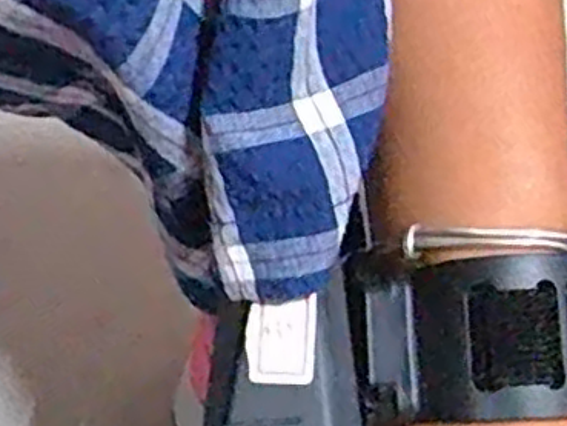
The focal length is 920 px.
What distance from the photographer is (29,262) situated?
51.9 cm

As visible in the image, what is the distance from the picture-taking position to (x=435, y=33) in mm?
214

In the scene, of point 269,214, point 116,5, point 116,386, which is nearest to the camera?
point 116,5

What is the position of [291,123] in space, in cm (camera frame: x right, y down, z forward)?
(0.2, -1.9, 19.9)

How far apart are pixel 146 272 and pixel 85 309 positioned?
0.04 meters

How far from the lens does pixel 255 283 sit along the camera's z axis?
0.667ft

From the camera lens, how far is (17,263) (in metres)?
0.52

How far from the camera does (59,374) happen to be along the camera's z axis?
1.512 feet

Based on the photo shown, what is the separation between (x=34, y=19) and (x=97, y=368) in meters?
0.31

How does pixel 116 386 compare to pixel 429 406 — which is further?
pixel 116 386

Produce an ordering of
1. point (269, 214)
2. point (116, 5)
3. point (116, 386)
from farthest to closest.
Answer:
point (116, 386) → point (269, 214) → point (116, 5)

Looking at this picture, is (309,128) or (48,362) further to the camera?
(48,362)

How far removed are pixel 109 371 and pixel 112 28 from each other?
1.002ft

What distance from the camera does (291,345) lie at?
0.20 metres

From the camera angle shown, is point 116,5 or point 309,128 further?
point 309,128

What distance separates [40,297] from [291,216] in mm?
331

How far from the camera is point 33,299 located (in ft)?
1.63

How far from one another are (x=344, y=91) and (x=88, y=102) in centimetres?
6.1

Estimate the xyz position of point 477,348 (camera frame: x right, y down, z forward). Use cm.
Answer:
(4.2, 2.9, 19.5)

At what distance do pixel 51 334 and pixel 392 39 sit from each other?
0.32m

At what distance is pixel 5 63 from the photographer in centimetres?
19.6

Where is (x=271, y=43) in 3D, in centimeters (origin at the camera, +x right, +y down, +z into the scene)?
(-0.2, -3.5, 18.8)

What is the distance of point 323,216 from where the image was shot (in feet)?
0.65
